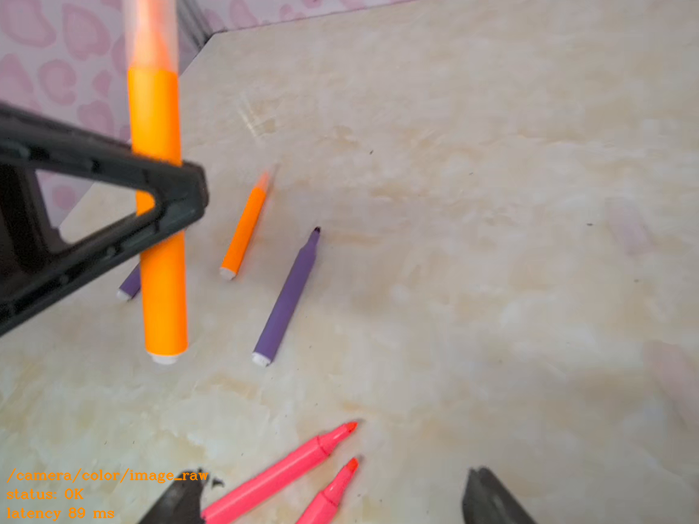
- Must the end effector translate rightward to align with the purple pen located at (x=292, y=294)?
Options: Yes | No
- No
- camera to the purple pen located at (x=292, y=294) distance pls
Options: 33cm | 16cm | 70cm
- 33cm
